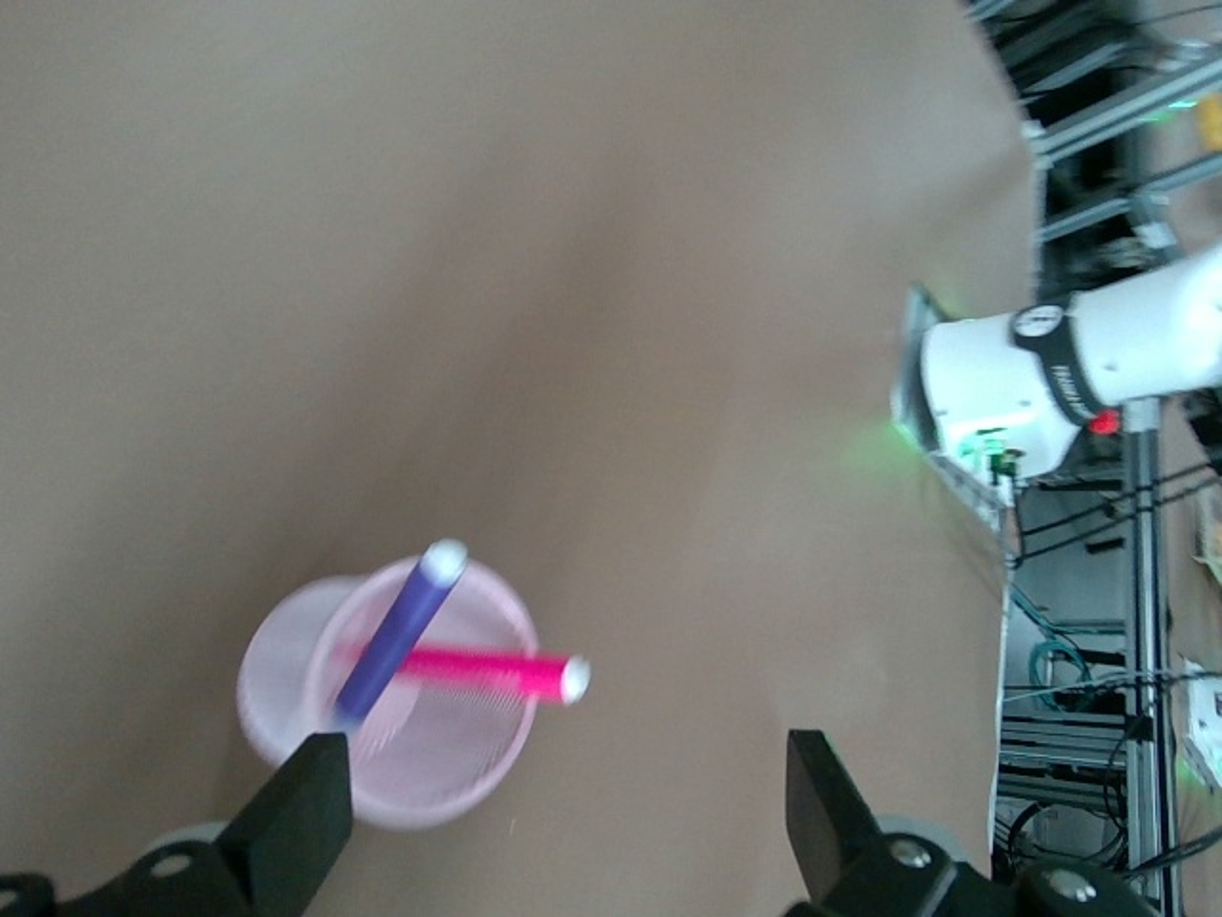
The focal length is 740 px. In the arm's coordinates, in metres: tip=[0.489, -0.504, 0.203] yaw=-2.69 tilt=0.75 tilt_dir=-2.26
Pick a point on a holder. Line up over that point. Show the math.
Holder: pixel (287, 660)
Going straight down, the gripper lands at: (367, 704)
Error right in the picture ≈ -0.005 m
Error up in the picture ≈ 0.012 m
Picture right, in the arm's axes = (cos(yaw), sin(yaw)) = (cos(-2.69), sin(-2.69)) = (-0.900, -0.436)
Picture up, in the arm's axes = (-sin(yaw), cos(yaw)) = (0.436, -0.900)
Move = error right · picture right + error up · picture up = -0.005 · (-0.900, -0.436) + 0.012 · (0.436, -0.900) = (0.010, -0.009) m
Goal = tip + move = (0.489, -0.504) + (0.010, -0.009) = (0.499, -0.513) m
Length of the move = √(0.010² + (-0.009)²) = 0.013 m
Lined up before moving (within 0.02 m)? 0.013 < 0.02, so yes
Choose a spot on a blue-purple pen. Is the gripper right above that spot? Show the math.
Blue-purple pen: pixel (398, 637)
Going straight down, the gripper lands at: (367, 704)
Error right in the picture ≈ -0.001 m
Error up in the picture ≈ 0.023 m
Picture right, in the arm's axes = (cos(yaw), sin(yaw)) = (cos(-2.69), sin(-2.69)) = (-0.900, -0.436)
Picture up, in the arm's axes = (-sin(yaw), cos(yaw)) = (0.436, -0.900)
Move = error right · picture right + error up · picture up = -0.001 · (-0.900, -0.436) + 0.023 · (0.436, -0.900) = (0.011, -0.020) m
Goal = tip + move = (0.489, -0.504) + (0.011, -0.020) = (0.500, -0.524) m
Length of the move = √(0.011² + (-0.020)²) = 0.023 m
Lined up (within 0.02 m)? 0.023 ≥ 0.02, so no
